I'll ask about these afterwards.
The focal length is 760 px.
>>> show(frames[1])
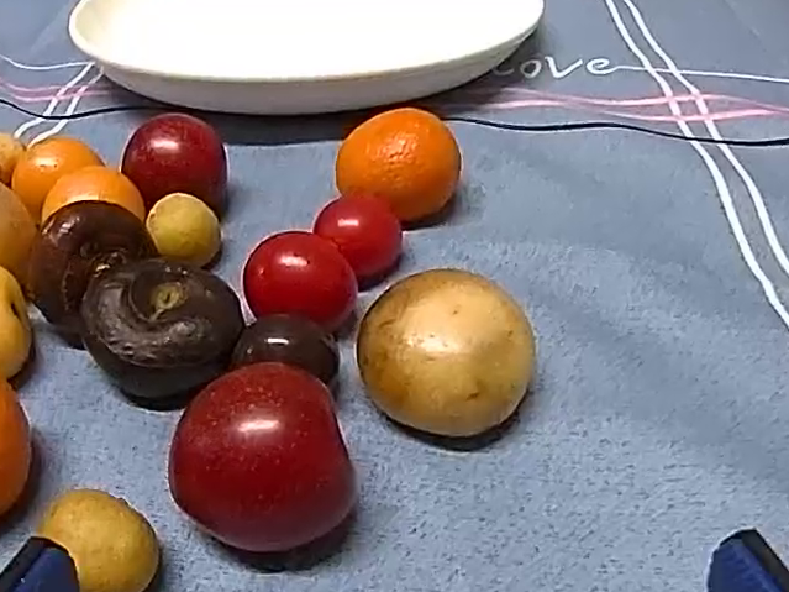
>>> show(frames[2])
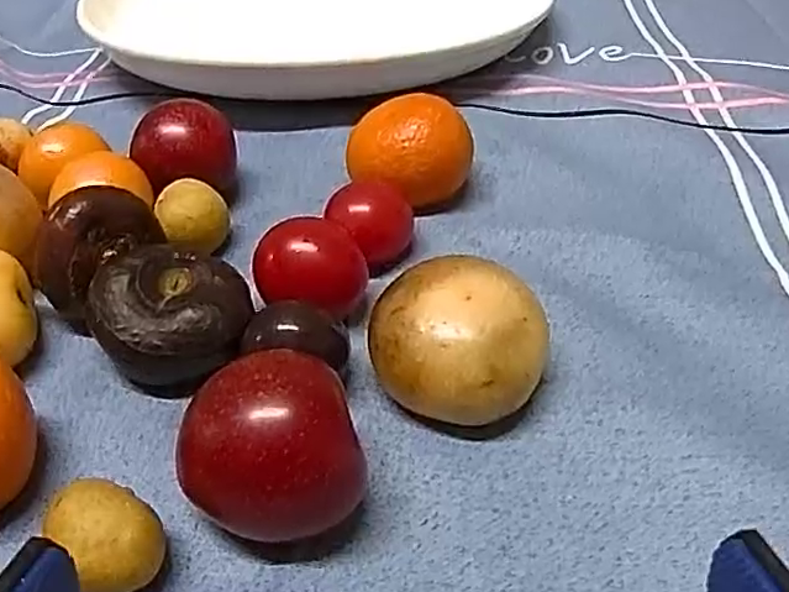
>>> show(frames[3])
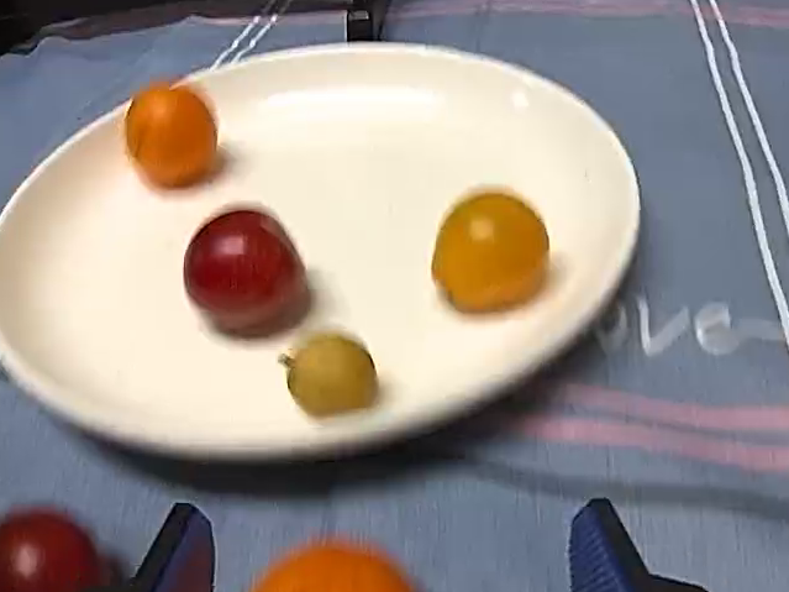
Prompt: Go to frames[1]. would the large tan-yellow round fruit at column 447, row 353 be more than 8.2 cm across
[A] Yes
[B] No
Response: B

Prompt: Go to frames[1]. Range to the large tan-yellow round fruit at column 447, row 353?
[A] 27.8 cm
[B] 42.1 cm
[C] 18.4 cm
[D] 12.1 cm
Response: C

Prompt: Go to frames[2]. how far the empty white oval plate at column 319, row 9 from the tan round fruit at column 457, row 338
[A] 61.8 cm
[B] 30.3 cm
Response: B

